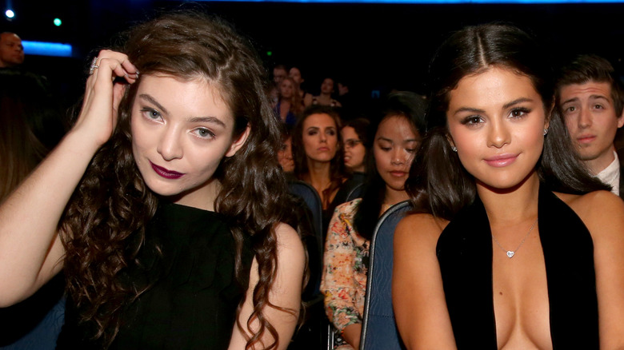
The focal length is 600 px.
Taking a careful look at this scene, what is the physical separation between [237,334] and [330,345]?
119 centimetres

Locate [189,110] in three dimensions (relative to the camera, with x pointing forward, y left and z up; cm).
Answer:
(160, 33, 17)

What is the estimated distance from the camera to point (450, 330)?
172 cm

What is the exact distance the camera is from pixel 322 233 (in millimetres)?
3465

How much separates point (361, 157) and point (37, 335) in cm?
325

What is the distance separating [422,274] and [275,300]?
1.44 feet

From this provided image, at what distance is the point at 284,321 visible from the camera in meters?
1.80

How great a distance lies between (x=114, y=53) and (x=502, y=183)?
1.15 m

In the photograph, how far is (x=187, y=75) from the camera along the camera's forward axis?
1621 millimetres

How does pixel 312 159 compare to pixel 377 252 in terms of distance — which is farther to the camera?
pixel 312 159

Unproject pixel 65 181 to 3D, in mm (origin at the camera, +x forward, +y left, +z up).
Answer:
(1549, 634, -17)

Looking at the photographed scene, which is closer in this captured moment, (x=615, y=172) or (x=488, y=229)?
(x=488, y=229)

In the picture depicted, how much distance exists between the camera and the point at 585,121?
8.91 ft

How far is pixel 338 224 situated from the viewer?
294 cm

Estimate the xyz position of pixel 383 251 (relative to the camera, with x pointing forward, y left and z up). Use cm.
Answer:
(194, -23, -25)

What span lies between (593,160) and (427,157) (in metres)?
1.15

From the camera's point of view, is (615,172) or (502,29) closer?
(502,29)

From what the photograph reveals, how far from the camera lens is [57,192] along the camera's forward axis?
5.05 ft

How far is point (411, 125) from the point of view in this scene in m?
2.92

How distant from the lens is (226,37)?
1761 millimetres

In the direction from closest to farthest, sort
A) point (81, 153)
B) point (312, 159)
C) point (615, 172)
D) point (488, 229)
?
point (81, 153)
point (488, 229)
point (615, 172)
point (312, 159)

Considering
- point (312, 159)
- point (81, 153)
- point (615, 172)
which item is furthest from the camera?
point (312, 159)

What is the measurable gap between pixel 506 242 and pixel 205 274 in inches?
36.6
